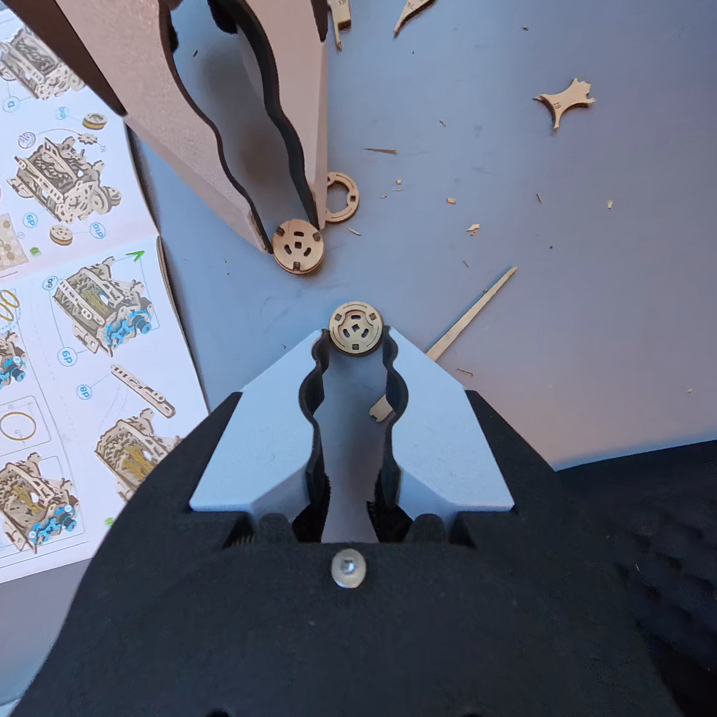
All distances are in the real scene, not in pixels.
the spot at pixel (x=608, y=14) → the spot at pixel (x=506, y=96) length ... 66 mm
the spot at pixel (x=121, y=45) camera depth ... 86 mm
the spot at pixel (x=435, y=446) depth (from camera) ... 76 mm
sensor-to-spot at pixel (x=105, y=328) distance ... 156 mm
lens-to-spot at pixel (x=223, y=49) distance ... 165 mm
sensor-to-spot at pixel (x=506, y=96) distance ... 157 mm
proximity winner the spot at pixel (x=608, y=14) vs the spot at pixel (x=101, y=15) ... the spot at pixel (x=101, y=15)
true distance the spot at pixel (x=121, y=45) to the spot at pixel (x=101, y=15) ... 6 mm
